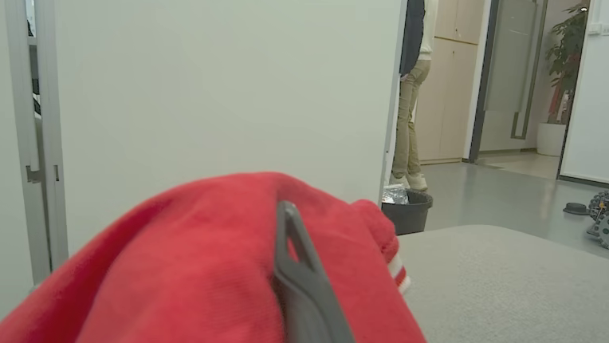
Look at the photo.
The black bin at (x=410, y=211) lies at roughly 1519 millimetres from the camera.
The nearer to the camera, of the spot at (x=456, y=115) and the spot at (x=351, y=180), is the spot at (x=351, y=180).
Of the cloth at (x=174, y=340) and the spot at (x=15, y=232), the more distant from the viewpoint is the spot at (x=15, y=232).
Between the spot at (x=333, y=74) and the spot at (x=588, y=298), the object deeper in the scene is the spot at (x=333, y=74).
